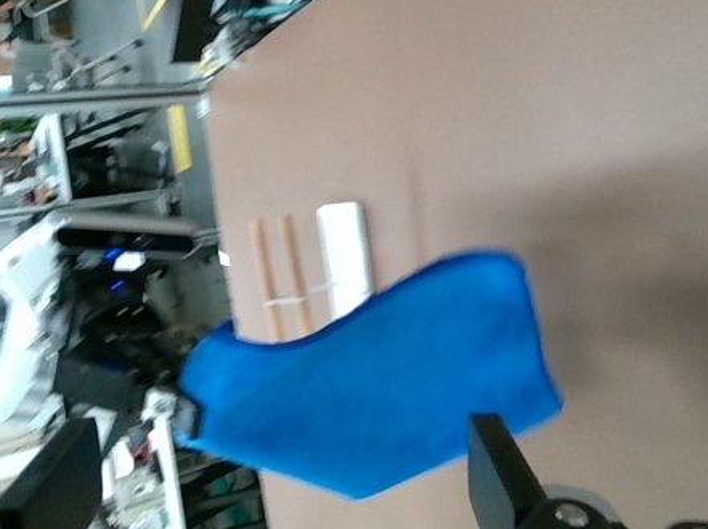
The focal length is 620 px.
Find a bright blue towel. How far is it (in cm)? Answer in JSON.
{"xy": [350, 409], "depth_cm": 43.5}
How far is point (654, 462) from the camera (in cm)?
53.4
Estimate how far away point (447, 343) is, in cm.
43.4
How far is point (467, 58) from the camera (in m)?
0.676
